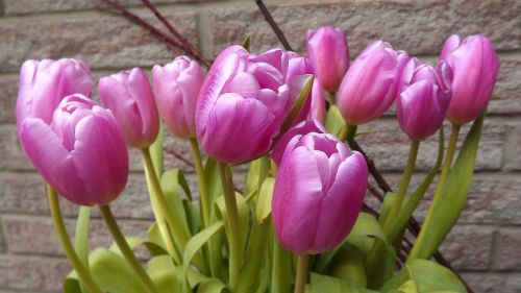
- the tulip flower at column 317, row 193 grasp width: 44 millimeters
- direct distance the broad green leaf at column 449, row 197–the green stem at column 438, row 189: 10 millimeters
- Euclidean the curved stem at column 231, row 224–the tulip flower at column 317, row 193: 92 millimeters
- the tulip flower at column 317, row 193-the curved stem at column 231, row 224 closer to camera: the tulip flower
